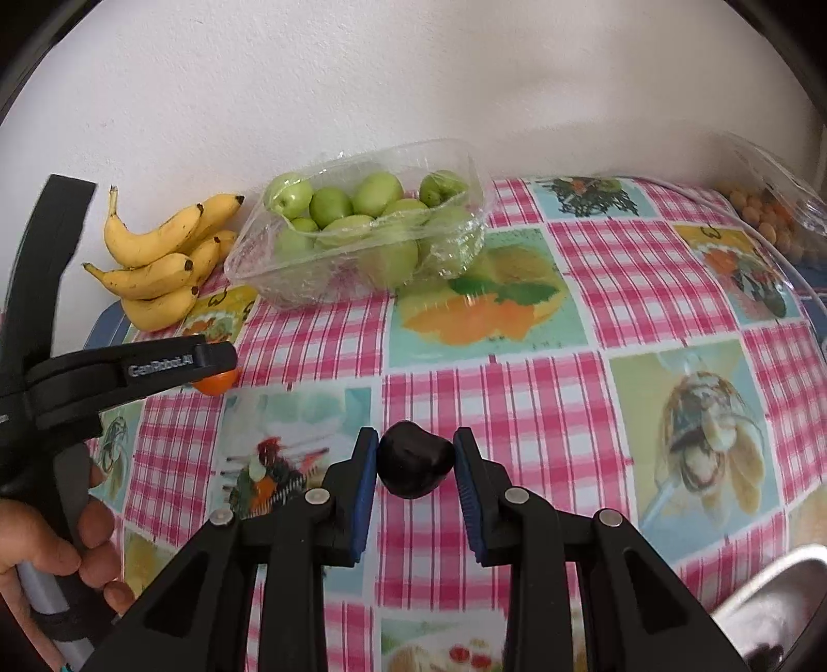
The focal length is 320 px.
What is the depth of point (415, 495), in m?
0.112
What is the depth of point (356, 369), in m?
0.186
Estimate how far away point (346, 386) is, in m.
0.182
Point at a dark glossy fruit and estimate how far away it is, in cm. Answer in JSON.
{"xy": [416, 459], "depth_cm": 11.0}
